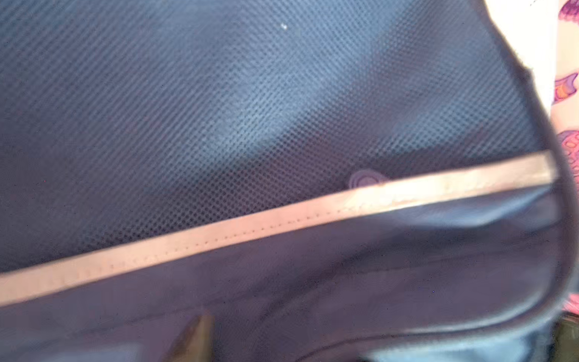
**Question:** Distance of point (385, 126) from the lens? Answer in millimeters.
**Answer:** 89 millimeters

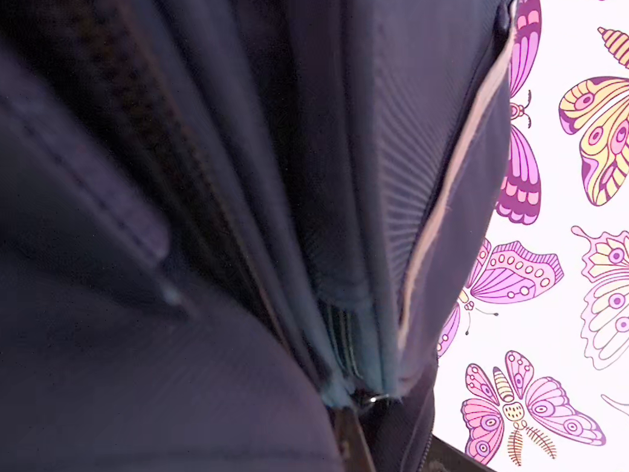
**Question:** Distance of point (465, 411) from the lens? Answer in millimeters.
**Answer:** 719 millimeters

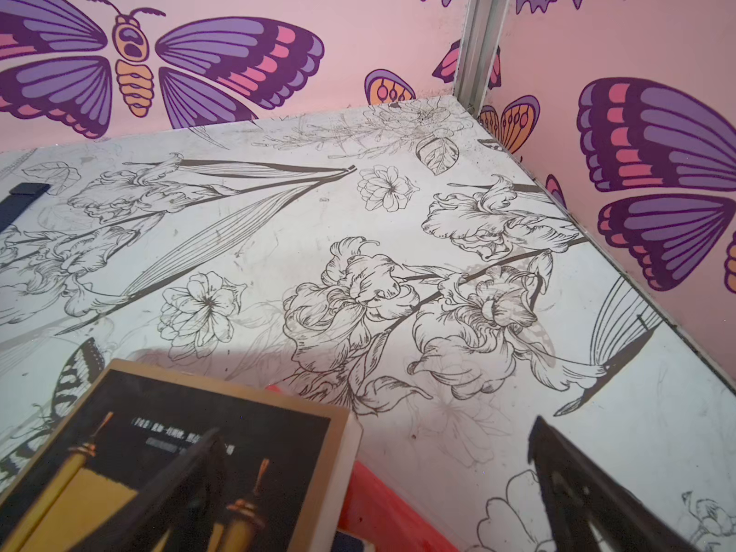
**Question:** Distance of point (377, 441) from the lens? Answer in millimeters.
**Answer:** 162 millimeters

